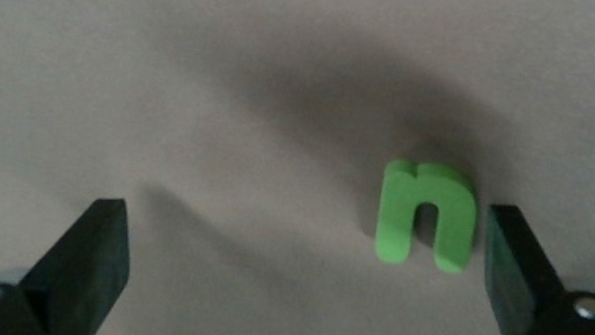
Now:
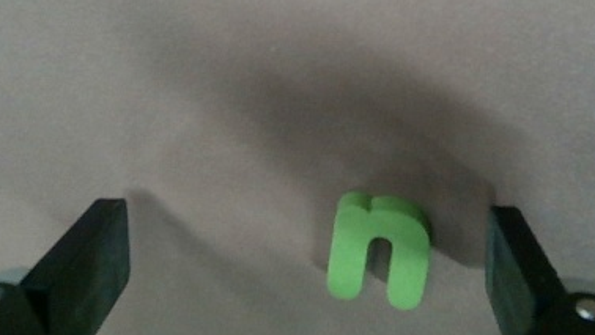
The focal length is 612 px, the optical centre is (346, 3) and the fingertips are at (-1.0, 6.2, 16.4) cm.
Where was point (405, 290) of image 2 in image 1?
[451, 253]
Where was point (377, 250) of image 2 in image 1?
[423, 215]
